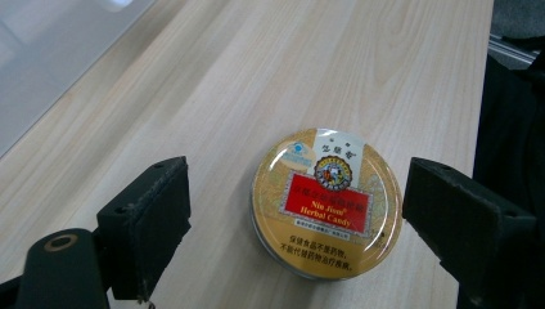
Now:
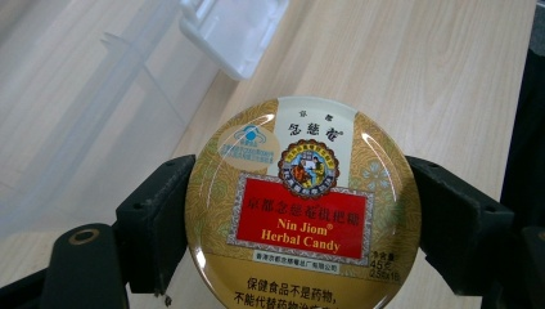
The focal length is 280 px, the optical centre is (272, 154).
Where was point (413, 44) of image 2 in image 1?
[362, 22]
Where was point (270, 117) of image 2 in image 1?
moved
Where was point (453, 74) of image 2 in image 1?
[408, 54]
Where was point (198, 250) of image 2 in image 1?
moved
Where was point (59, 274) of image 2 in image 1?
on the gripper
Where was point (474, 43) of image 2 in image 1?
[431, 26]
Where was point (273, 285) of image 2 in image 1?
moved
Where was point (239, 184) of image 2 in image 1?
moved
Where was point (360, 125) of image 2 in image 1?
moved
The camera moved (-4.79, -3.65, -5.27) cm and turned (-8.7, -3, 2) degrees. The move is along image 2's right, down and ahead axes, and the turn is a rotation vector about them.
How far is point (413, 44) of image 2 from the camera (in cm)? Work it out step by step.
Match in image 1: (362, 22)
Lens distortion: small
Without the rotation = (362, 22) rotated by (8.7, 3, -2) degrees = (382, -42)
Parallax in y = -42 - 44 = -86 px
Pixels from centre = -42 - 154 = -196 px
Depth = (focal length × move down - pixels from centre × move ahead) / parallax = (280 × (-3.65) - (-196) × (-5.27)) / (-86) = (-1022 - 1032.92) / (-86) = -2054.92 / (-86) = 23.9 cm
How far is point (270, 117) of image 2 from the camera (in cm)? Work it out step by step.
Match in image 1: it moved, so can't triangulate
Estimated depth ≈ 8.3 cm
